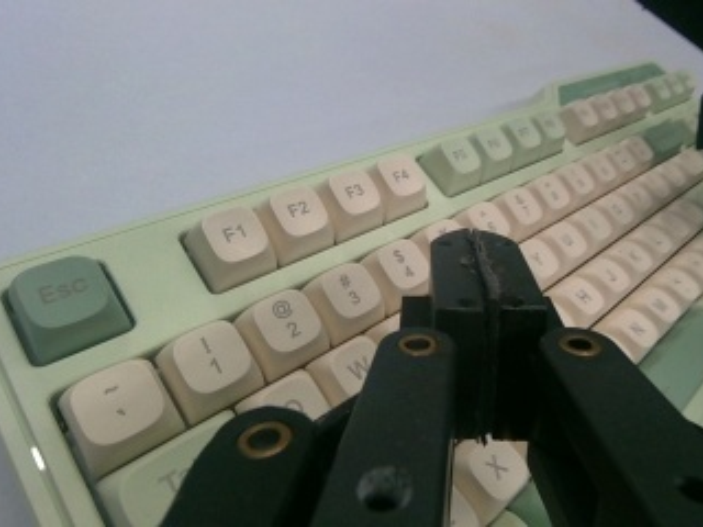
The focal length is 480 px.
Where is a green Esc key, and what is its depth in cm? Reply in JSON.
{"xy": [69, 312], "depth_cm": 9.6}
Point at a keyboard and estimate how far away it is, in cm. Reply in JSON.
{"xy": [201, 315], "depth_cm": 11.5}
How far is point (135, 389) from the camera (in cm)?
9.4
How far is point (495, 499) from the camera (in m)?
0.110
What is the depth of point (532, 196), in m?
0.178
